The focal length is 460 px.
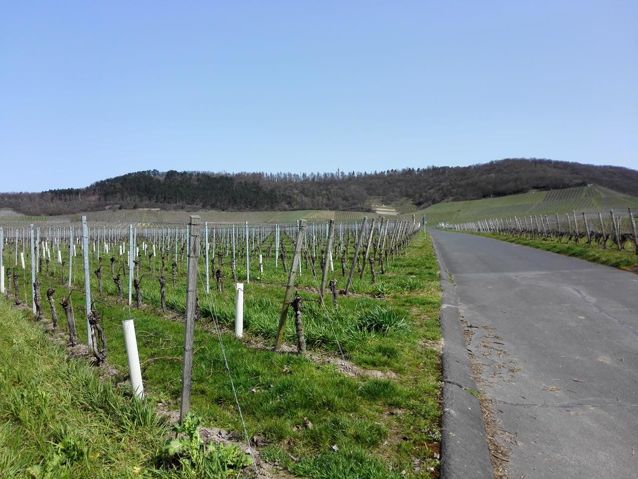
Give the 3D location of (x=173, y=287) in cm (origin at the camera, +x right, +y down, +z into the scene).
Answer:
(-376, 123, 1180)

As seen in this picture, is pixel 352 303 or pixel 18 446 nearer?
pixel 18 446

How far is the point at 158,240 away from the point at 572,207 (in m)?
68.1

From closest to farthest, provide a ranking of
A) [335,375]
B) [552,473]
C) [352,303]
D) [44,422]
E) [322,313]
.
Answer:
[552,473] → [44,422] → [335,375] → [322,313] → [352,303]

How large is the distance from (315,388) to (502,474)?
5.81 feet

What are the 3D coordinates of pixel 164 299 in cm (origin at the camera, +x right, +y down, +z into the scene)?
(-289, 111, 852)

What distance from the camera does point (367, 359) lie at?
5.35 metres

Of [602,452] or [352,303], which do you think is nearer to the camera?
[602,452]

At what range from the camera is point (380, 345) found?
19.0 ft

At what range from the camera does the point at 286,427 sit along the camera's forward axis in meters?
3.65

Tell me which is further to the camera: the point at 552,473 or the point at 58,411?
the point at 58,411

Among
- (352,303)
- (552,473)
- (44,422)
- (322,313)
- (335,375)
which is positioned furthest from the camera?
(352,303)

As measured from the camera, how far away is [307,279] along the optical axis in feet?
41.1

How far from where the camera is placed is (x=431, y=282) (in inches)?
454

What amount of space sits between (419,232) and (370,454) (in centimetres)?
5415

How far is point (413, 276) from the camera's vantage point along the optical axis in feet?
41.5

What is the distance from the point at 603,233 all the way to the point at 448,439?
18980 mm

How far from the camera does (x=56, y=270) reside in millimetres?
18047

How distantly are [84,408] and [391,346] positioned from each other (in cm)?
339

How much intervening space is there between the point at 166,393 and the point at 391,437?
7.50 feet

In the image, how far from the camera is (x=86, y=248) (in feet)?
21.1

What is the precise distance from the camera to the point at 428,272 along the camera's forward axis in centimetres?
1330

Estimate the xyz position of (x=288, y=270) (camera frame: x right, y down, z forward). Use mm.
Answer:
(-1083, 1100, 16141)
